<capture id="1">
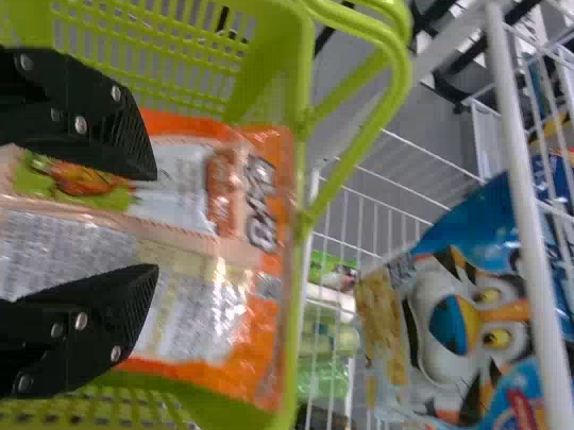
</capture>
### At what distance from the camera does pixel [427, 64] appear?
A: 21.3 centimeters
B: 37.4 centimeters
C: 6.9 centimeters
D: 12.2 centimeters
B

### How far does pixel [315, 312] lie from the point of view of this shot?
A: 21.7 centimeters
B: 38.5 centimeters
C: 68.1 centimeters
C

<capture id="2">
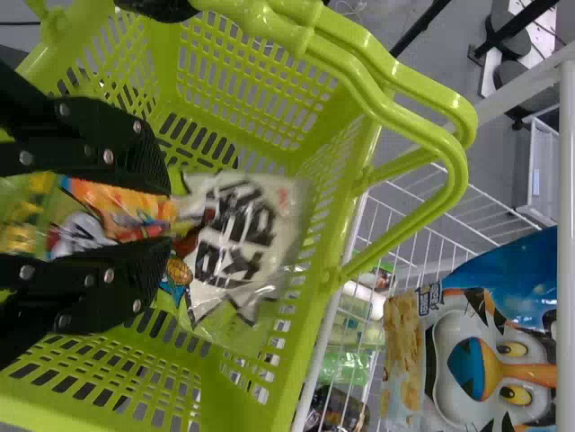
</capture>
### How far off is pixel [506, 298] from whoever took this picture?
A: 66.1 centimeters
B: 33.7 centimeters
B

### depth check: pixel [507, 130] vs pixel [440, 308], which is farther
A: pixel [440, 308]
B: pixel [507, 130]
B

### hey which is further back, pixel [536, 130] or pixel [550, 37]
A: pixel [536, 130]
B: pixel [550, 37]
B

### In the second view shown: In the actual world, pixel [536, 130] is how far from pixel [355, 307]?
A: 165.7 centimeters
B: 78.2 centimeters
A

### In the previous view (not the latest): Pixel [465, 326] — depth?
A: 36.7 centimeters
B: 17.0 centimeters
A

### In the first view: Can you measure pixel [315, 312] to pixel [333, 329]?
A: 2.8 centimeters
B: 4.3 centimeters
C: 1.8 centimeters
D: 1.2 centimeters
B

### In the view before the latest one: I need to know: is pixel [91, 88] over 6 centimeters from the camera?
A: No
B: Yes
B

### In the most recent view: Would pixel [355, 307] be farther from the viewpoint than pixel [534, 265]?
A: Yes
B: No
A

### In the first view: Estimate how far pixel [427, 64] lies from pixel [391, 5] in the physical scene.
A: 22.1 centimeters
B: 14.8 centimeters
A

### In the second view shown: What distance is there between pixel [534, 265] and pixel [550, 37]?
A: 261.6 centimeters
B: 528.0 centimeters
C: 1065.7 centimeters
A

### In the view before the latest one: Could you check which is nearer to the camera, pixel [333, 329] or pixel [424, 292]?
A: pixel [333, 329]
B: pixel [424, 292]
B

